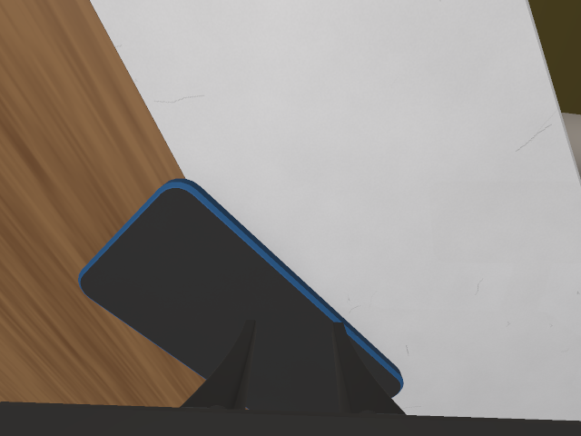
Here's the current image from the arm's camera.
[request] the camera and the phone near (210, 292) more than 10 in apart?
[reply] no
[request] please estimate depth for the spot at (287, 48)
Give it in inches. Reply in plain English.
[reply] 4.4 in or so.
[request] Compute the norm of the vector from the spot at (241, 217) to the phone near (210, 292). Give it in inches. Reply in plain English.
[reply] Just about 1.5 in.
